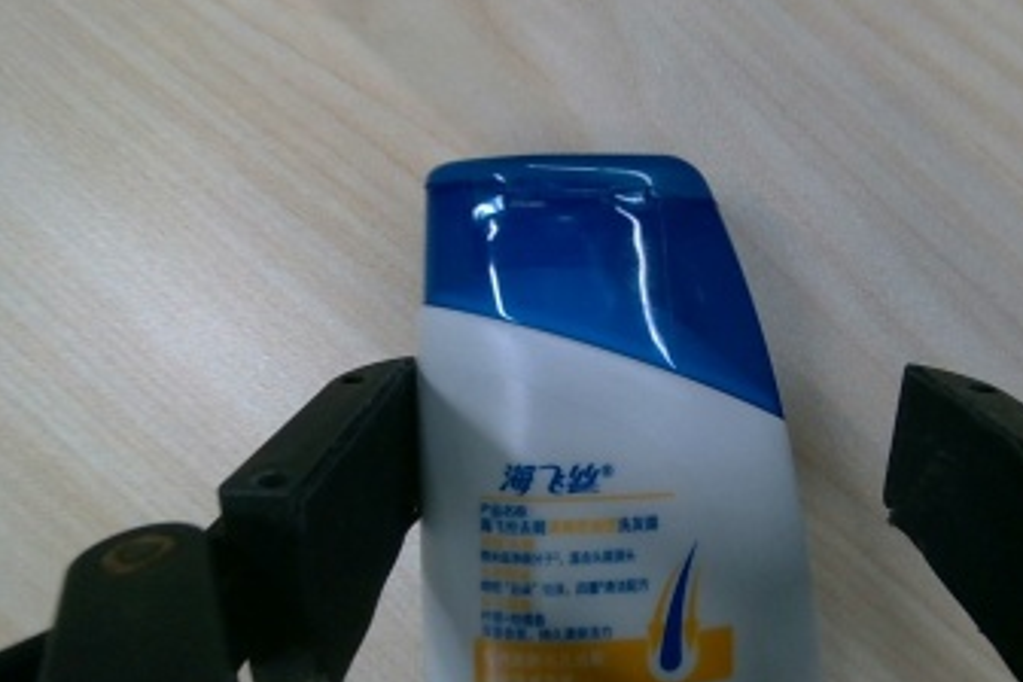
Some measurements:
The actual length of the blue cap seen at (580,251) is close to 4.6 centimetres.
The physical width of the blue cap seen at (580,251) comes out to 2.7 centimetres.
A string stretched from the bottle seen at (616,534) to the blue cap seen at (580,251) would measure 3.7 centimetres.
